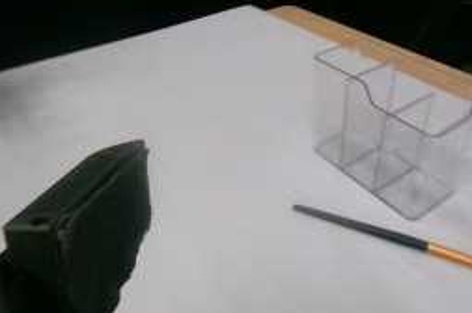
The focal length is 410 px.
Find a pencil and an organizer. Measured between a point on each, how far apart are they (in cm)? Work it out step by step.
Pencil: pixel (390, 235), depth ≈ 31.4 cm
Organizer: pixel (409, 140), depth ≈ 29.5 cm
Difference in the image plane ≈ 7.4 cm
Depth difference = 31.4 − 29.5 = 1.9 cm
Total distance = √(difference in the image plane² + depth difference²) = √(7.4² + 1.9²) = 7.6 cm
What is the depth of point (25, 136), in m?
0.439
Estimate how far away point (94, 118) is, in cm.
46.6
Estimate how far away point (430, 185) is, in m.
0.315
